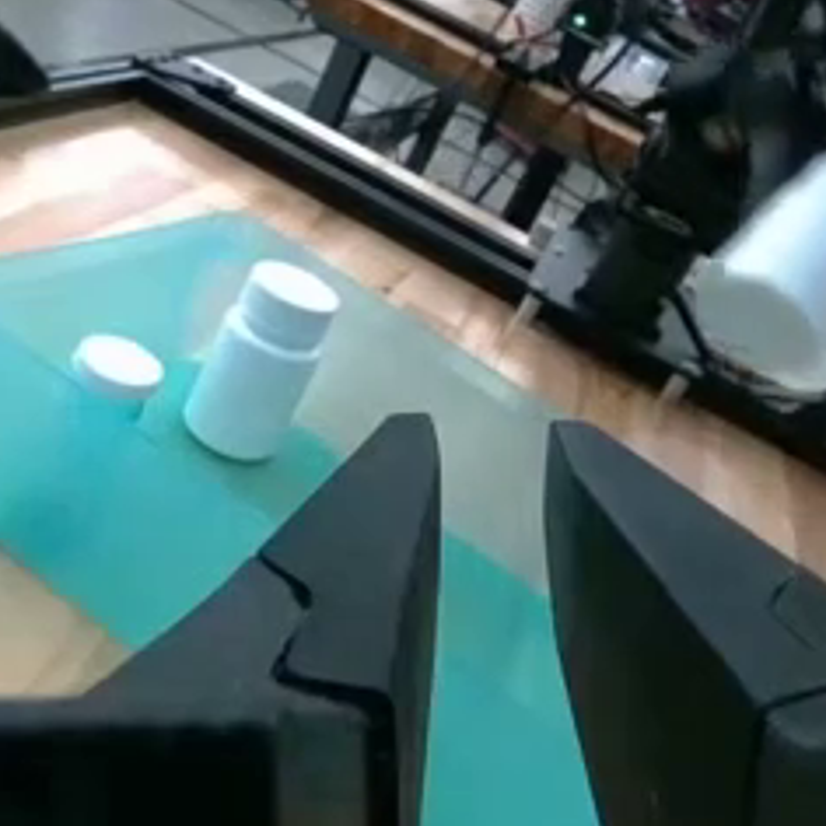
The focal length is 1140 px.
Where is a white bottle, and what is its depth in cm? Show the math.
Pixel: (260, 365)
Endpoints: (220, 454), (301, 271)
Apparent span = sqrt((301 - 220)^2 + (454 - 271)^2) = 200 px
Actual span: about 7.8 cm
Depth = focal length * actual span / apparent span = 1140 * 7.8 / 200 = 44.5 cm
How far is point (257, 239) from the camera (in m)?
0.49
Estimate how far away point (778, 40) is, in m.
0.43
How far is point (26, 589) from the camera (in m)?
0.33
